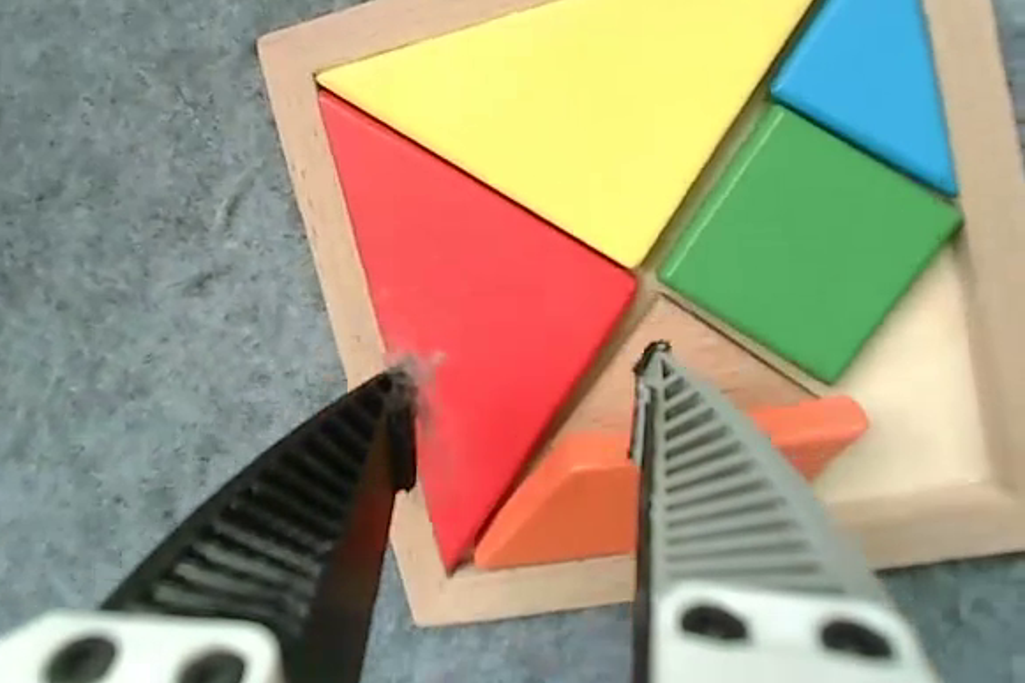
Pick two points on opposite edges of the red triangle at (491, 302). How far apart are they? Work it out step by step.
True size ≈ 4.7 cm
Endpoints: (381, 332), (622, 267)
Size in the image = √((622 − 381)² + (332 − 267)²) = 250 px
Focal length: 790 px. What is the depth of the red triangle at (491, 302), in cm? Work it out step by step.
Depth = focal length × true size / size in the image = 790 × 4.7 / 250 = 14.9 cm
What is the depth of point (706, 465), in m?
0.10
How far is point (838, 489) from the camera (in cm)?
14.7
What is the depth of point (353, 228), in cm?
15.0
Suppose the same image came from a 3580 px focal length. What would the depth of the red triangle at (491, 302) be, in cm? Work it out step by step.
Depth = focal length × true size / size in the image = 3580 × 4.7 / 250 = 67.3 cm
